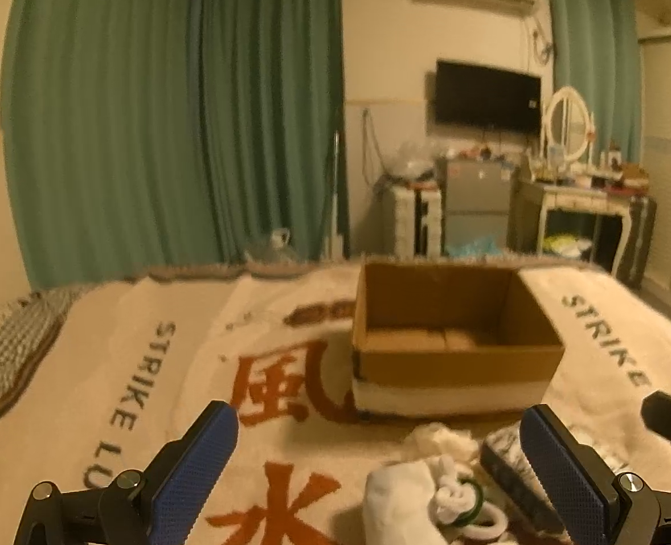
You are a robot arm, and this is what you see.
From the camera, point (x=289, y=183) is more distant than point (x=331, y=467) by 191 cm.
Point (x=110, y=427) is at a depth of 36 cm.
Point (x=417, y=270) appears at a camera distance of 47 cm.
Point (x=119, y=328) lies at roughly 56 cm from the camera.
The real-world distance between point (x=119, y=328) and point (x=110, y=427) is approximately 24 cm.
